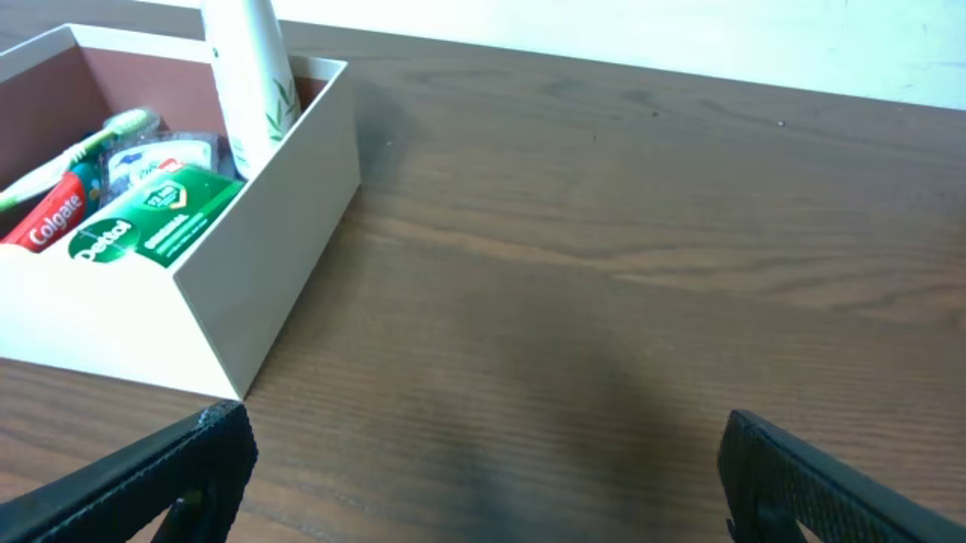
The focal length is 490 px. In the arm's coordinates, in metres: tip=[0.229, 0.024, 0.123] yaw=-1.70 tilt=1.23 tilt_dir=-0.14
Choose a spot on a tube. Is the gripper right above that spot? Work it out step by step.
Tube: at (246, 76)
Where the gripper would land: below the picture
Gap right in the picture ~ -0.128 m
Gap up in the picture ~ 0.218 m
Picture right, in the arm's axes = (cos(yaw), sin(yaw)) = (cos(-1.70), sin(-1.70)) = (-0.129, -0.992)
Picture up, in the arm's axes = (-sin(yaw), cos(yaw)) = (0.992, -0.129)
Move = gap right * picture right + gap up * picture up = -0.128 * (-0.129, -0.992) + 0.218 * (0.992, -0.129) = (0.233, 0.099) m
New position = tip + move = (0.229, 0.024) + (0.233, 0.099) = (0.462, 0.123) m
Length of the move = sqrt(0.233**2 + 0.099**2) = 0.253 m
Lined up (within 0.02 m)? 0.253 >= 0.02, so no
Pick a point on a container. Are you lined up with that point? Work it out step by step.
Container: at (278, 287)
Where the gripper would land: below the picture
Gap right in the picture ~ -0.104 m
Gap up in the picture ~ 0.137 m
Picture right, in the arm's axes = (cos(yaw), sin(yaw)) = (cos(-1.70), sin(-1.70)) = (-0.129, -0.992)
Picture up, in the arm's axes = (-sin(yaw), cos(yaw)) = (0.992, -0.129)
Move = gap right * picture right + gap up * picture up = -0.104 * (-0.129, -0.992) + 0.137 * (0.992, -0.129) = (0.149, 0.085) m
New position = tip + move = (0.229, 0.024) + (0.149, 0.085) = (0.378, 0.109) m
Length of the move = sqrt(0.149**2 + 0.085**2) = 0.172 m
Lined up (within 0.02 m)? 0.172 >= 0.02, so no
